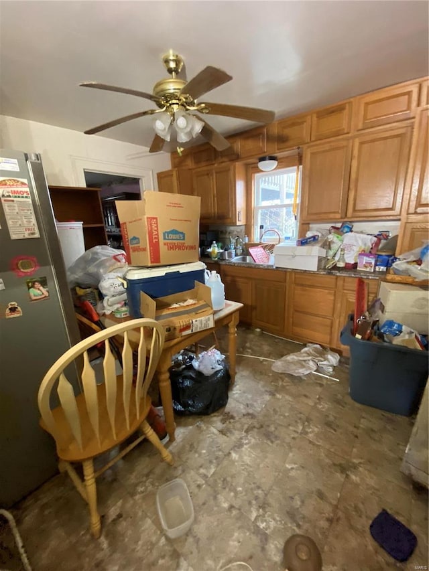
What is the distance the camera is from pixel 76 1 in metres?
1.08

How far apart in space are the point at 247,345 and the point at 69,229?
2.03m

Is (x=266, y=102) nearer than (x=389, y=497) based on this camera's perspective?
No

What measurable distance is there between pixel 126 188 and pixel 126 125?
2.45 metres

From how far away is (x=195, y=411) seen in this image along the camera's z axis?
1.57 meters

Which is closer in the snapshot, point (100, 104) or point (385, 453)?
point (385, 453)

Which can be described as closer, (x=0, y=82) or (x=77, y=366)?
(x=77, y=366)

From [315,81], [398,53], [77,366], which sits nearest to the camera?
[77,366]

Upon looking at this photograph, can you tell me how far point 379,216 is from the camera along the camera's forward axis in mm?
2010

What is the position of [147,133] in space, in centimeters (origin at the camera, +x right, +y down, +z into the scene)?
(-81, -182, 272)

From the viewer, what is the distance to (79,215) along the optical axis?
281 cm

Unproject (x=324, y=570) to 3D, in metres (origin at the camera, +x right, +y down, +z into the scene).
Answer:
(0.43, 1.11, 0.89)

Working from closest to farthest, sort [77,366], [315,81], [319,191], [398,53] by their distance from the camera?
[77,366] < [398,53] < [315,81] < [319,191]

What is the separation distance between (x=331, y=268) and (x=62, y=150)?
3.17 metres

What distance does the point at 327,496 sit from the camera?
3.69 ft

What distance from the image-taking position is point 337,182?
2156 mm

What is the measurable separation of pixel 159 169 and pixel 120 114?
3.99ft

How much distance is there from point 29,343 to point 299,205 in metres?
2.59

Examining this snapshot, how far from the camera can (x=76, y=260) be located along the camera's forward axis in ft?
6.11

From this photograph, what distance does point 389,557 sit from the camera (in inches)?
36.1

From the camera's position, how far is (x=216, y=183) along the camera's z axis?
2.98 metres

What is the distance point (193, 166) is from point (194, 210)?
209cm

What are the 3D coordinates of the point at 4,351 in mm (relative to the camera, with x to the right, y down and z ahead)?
(-906, 286, 979)
